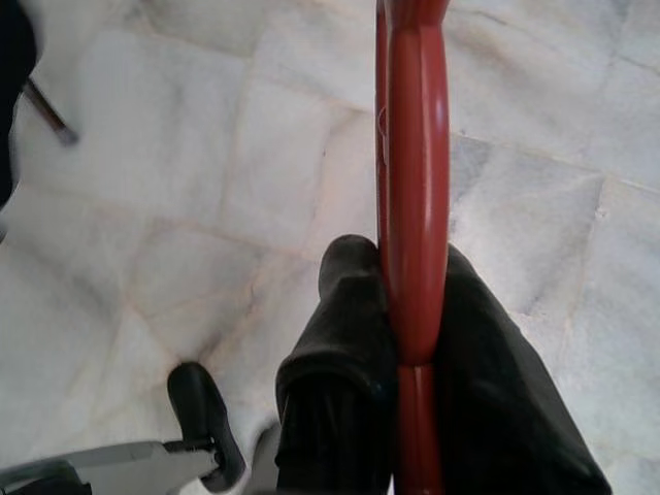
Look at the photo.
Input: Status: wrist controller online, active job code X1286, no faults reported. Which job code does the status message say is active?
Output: X1286
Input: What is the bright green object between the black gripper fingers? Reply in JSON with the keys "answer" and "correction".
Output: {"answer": "a smooth, long object", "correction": "it is red, not green"}
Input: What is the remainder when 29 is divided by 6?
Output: The remainder is 5
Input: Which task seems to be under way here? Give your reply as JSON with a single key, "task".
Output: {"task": "gripping and holding up an object"}
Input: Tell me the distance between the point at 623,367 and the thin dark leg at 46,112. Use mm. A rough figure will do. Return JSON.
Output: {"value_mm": 980}
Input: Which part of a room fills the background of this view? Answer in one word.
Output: Floor
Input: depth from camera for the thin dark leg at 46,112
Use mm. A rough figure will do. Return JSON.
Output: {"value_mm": 649}
